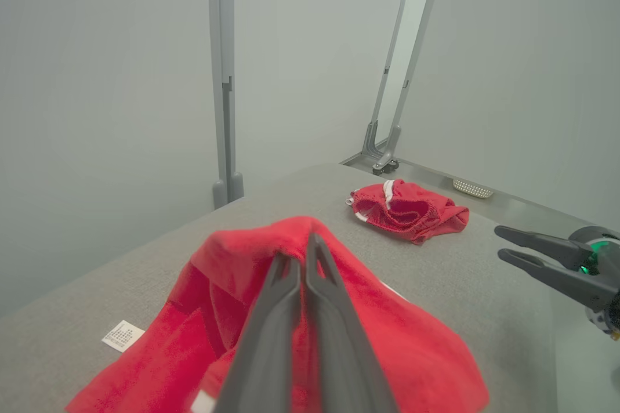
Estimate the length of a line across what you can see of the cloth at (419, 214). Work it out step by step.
True size ≈ 17.8 cm
Edge pixels: (358, 189), (457, 231)
Apparent size = √((457 − 358)² + (231 − 189)²) = 108 px
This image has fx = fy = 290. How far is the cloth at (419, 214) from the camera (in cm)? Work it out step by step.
Depth = focal length × true size ÷ apparent size = 290 × 17.8 ÷ 108 = 47.8 cm
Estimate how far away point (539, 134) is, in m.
1.20
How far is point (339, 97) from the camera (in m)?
1.15
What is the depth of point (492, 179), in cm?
135.7
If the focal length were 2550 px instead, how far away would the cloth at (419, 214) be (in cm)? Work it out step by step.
Depth = focal length × true size ÷ apparent size = 2550 × 17.8 ÷ 108 = 420.3 cm
